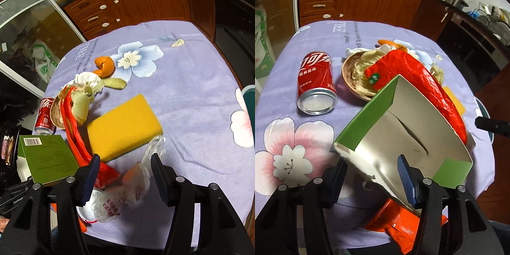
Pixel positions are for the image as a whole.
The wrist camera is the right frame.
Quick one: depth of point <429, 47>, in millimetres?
About 377 millimetres

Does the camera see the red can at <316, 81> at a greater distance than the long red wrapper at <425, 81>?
Nope

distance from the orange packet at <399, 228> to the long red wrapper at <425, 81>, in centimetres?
About 19.0 centimetres

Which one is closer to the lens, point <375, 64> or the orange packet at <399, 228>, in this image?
The orange packet at <399, 228>

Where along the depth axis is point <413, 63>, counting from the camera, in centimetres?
About 15.2 centimetres

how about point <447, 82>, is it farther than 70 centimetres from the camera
Nope

